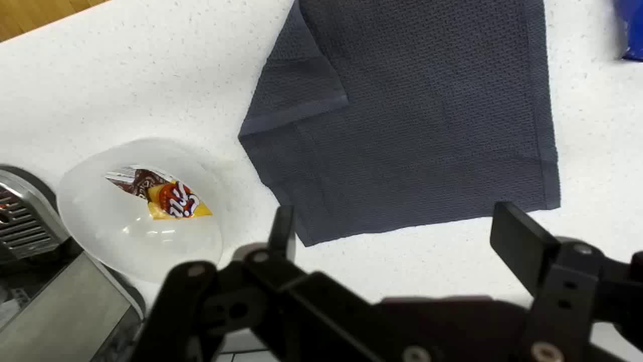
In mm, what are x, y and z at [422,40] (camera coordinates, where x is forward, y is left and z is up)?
(369, -98, 137)

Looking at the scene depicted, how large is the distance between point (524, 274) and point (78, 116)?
518 mm

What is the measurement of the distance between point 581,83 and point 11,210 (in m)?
0.724

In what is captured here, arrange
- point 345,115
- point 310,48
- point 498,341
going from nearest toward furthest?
point 498,341 → point 310,48 → point 345,115

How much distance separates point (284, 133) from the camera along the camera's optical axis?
1.454 feet

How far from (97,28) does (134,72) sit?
5.5 cm

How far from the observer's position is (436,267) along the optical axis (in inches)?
21.73

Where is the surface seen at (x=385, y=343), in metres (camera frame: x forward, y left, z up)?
(0.073, -0.012, -0.033)

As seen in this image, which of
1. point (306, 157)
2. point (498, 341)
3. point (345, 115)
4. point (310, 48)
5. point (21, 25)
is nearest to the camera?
point (498, 341)

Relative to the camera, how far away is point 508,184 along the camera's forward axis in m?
0.448

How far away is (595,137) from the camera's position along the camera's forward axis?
0.413 m

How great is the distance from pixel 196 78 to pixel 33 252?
0.387 metres

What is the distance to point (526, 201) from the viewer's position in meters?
0.460

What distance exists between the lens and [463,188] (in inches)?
18.10

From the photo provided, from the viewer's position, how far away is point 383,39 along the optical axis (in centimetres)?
37.2

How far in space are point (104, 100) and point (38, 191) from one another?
0.186 metres

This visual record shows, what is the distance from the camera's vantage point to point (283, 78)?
386mm

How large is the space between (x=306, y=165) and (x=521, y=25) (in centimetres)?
27.4

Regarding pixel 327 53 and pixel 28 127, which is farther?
pixel 28 127

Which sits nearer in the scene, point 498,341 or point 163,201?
point 498,341

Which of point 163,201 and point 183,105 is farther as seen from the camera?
point 163,201

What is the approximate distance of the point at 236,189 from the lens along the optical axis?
50.4 centimetres

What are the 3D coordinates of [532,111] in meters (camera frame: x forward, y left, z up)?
(0.390, -0.221, 0.070)
